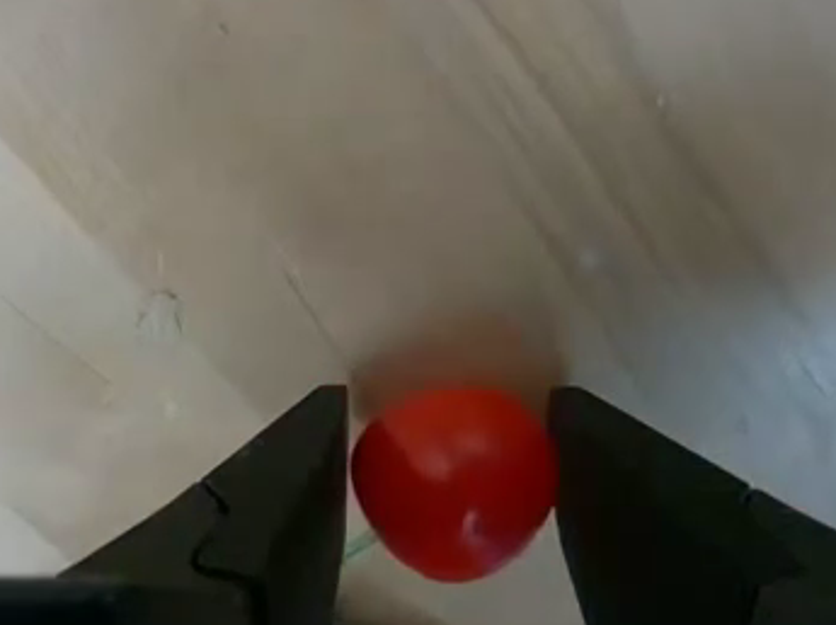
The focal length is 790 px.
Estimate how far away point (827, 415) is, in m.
0.10
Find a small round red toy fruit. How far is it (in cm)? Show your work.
Position in the image: (451, 454)
Edges: (371, 525), (546, 437)
Span in pixels = √((546 − 371)² + (525 − 437)²) = 196 px
True span ≈ 2.5 cm
Distance from the camera = focal length × true span ÷ span in pixels = 790 × 2.5 ÷ 196 = 10.1 cm
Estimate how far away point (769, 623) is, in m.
0.06
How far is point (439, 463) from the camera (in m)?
0.09
